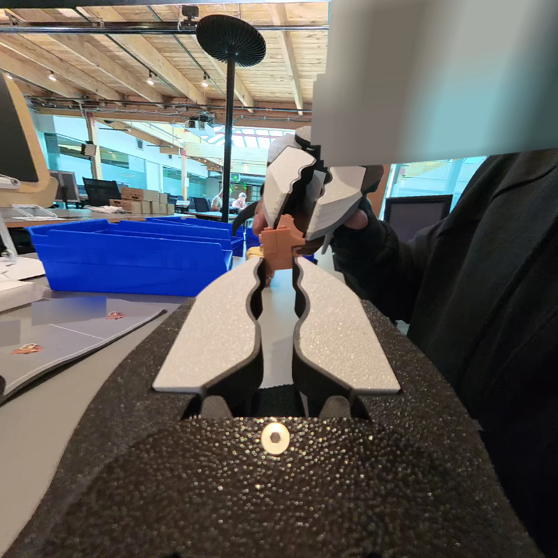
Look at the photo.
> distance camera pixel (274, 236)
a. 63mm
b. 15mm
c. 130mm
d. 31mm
c
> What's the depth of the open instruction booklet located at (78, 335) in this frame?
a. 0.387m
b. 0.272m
b
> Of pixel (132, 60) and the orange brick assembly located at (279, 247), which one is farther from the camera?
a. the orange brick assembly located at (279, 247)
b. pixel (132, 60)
b
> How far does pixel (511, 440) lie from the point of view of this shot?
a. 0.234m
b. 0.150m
b
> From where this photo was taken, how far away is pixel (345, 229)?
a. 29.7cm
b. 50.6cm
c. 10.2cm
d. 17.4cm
a
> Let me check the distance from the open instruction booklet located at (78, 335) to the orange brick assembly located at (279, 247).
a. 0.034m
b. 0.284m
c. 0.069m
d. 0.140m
b
